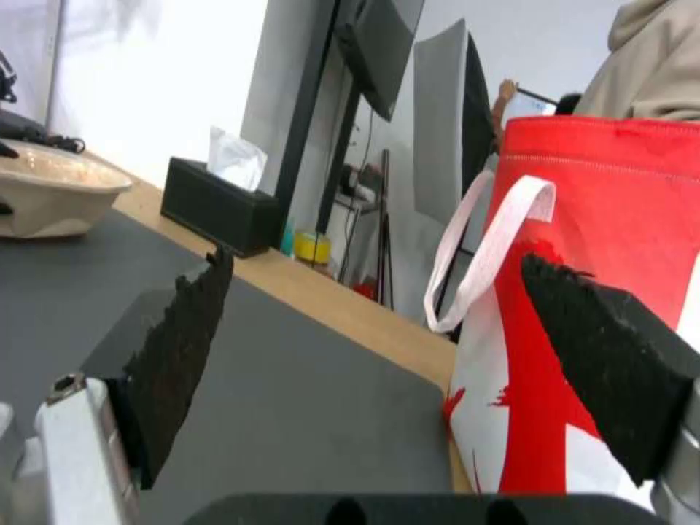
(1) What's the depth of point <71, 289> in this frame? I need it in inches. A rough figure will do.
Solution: Around 16in
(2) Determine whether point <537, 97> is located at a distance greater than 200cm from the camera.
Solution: Yes
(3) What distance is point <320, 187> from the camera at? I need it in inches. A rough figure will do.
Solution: Around 57in
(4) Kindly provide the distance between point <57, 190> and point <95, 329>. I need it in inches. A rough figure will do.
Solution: Around 6in
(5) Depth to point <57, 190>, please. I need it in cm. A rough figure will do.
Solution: Around 41cm
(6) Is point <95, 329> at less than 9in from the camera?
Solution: No
